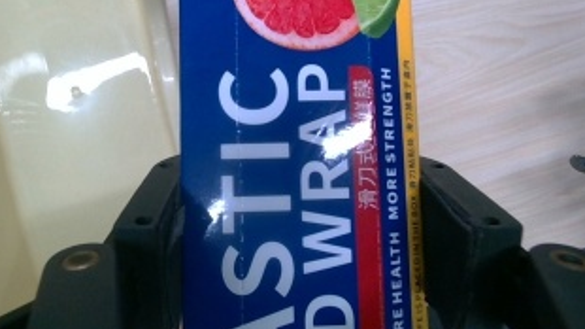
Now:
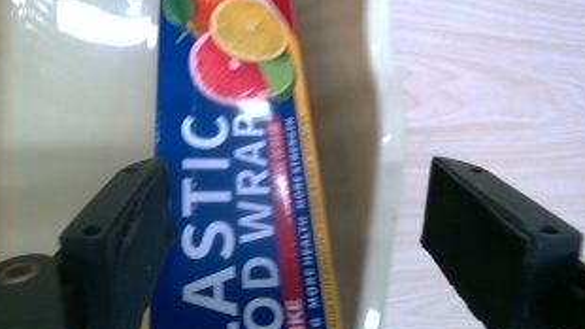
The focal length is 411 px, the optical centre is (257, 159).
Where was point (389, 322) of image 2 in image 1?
hidden
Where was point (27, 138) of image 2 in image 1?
[37, 208]
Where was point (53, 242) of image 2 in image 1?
hidden
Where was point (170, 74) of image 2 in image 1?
moved
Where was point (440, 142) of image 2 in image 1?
hidden
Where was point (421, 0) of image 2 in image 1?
hidden
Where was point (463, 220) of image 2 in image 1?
on the gripper
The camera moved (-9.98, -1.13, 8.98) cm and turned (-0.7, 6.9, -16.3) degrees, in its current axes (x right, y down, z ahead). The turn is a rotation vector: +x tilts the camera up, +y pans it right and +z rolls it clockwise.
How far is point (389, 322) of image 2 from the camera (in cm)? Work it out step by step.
Same point in image 1: hidden, so can't triangulate
Depth by eye ≈ 32.3 cm
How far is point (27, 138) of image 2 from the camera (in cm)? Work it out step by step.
Same point in image 1: (37, 208)
Lens distortion: small
Without the rotation = (37, 208) rotated by (0.7, -6.9, 16.3) degrees = (-35, 131)
Shift in x = -35 - 27 = -62 px
Pixels from centre = -35 - 257 = -292 px
Depth = (focal length · move right - pixels from centre · move ahead) / shift = (411 · (-9.98) - (-292) · 8.98) / (-62) = (-4101.78 - (-2622.16)) / (-62) = -1479.62 / (-62) = 23.9 cm
